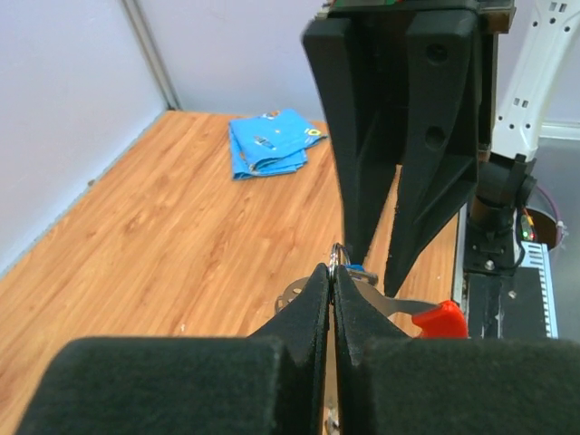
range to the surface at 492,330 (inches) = 18.6
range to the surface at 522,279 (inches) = 20.1
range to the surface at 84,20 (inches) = 31.3
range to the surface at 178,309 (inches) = 23.0
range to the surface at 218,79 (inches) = 37.3
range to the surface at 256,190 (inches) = 29.0
